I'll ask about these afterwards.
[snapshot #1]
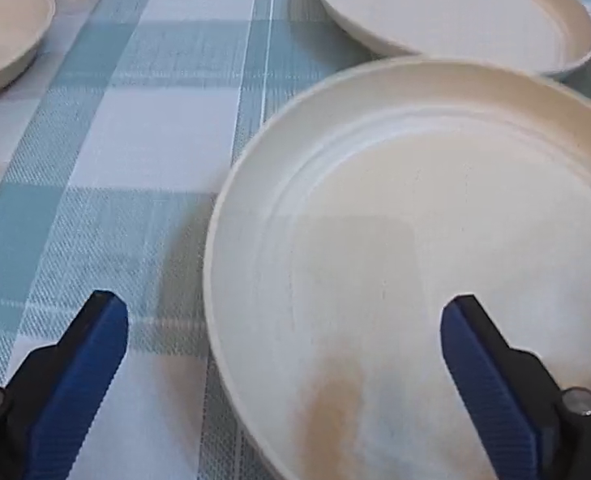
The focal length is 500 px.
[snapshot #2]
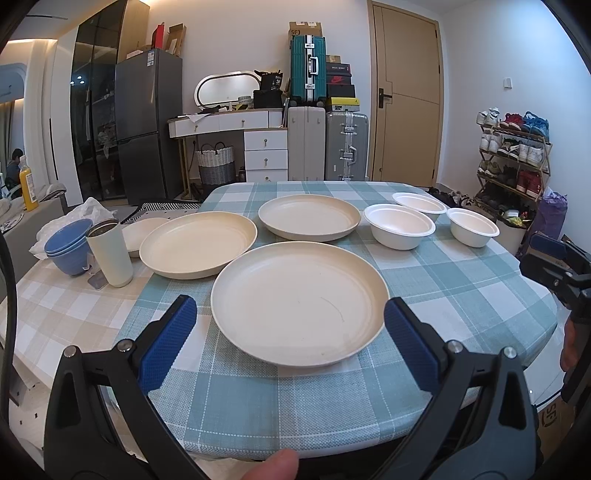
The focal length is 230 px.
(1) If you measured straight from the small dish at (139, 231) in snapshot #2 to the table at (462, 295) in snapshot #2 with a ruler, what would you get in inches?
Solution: 34.7 inches or so.
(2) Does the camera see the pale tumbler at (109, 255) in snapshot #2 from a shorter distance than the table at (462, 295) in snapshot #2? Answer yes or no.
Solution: No
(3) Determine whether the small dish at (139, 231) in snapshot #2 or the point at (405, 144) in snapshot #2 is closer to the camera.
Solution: The small dish at (139, 231) in snapshot #2 is the nearer one.
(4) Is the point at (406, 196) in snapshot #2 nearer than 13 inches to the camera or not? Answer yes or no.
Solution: No
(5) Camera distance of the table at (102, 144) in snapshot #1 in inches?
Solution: Roughly 10.2 inches.
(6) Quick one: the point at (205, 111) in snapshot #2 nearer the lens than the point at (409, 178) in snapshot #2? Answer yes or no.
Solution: Yes
